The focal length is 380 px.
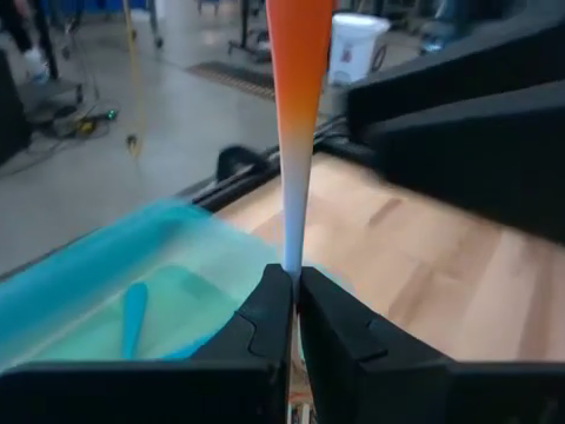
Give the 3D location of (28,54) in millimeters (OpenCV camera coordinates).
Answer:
(-1933, -1197, 2778)

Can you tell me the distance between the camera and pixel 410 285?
0.37 meters

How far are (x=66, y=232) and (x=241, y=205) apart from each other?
1545 mm

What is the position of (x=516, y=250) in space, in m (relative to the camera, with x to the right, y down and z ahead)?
(0.256, 0.042, 0.431)

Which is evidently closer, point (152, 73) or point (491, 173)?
point (491, 173)

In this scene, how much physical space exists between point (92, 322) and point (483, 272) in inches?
14.54

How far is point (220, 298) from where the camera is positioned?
33.1 centimetres

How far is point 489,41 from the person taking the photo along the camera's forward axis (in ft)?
0.32

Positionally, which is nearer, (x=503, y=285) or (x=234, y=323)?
(x=234, y=323)

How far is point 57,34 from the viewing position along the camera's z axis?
3.22 m

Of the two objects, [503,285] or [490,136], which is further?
[503,285]

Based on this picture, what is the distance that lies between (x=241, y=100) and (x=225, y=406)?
3.42 meters

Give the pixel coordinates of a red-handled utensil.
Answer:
(294, 140)

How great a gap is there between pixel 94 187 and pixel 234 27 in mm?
4245

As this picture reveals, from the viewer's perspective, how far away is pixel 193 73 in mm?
3793

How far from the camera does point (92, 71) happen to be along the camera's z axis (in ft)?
11.51

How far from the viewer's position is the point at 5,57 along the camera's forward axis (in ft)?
6.55

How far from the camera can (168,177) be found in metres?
2.16
